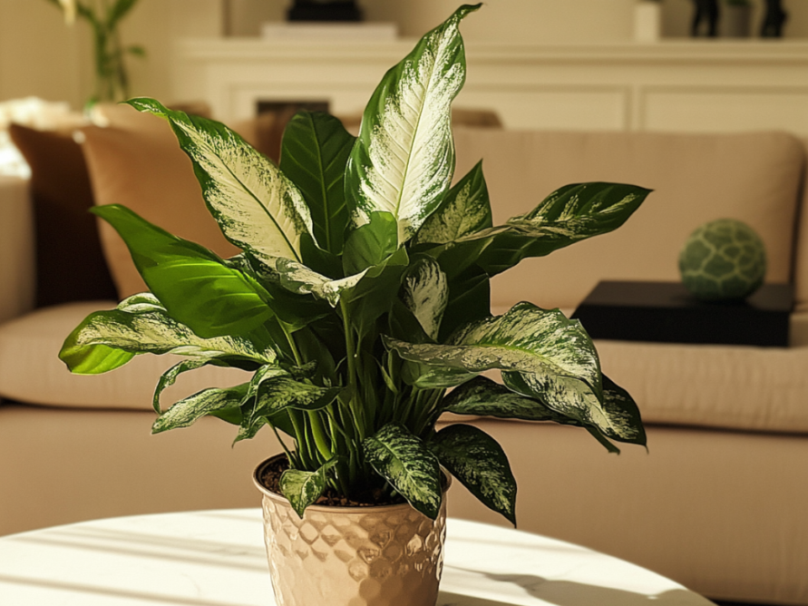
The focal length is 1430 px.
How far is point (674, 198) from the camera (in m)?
2.602
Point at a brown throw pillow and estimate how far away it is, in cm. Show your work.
Pixel: (63, 219)
Edges: (43, 131), (79, 299)
Size in pixels = √((79 − 43)² + (299 − 131)²) = 172 px
Physical size ≈ 31.3 cm
Distance = focal length × physical size ÷ size in pixels = 1430 × 31.3 ÷ 172 = 260.2 cm
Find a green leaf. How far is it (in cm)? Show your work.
Pixel: (410, 132)
Edges: (365, 222), (458, 8)
Size in pixels = √((458 − 365)² + (222 − 8)²) = 233 px
Physical size ≈ 21.5 cm
Distance = focal length × physical size ÷ size in pixels = 1430 × 21.5 ÷ 233 = 132.0 cm
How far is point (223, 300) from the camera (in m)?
1.323
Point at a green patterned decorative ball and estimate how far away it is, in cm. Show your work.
Pixel: (723, 261)
Edges: (682, 276), (764, 246)
Size in pixels = √((764 − 682)² + (276 − 246)²) = 87 px
Physical size ≈ 13.7 cm
Distance = focal length × physical size ÷ size in pixels = 1430 × 13.7 ÷ 87 = 225.2 cm
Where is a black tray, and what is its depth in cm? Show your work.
Pixel: (686, 315)
Edges: (576, 309), (787, 318)
Size in pixels = √((787 − 576)² + (318 − 309)²) = 211 px
Physical size ≈ 33.0 cm
Distance = focal length × physical size ÷ size in pixels = 1430 × 33.0 ÷ 211 = 223.6 cm
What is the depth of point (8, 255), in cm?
245.4
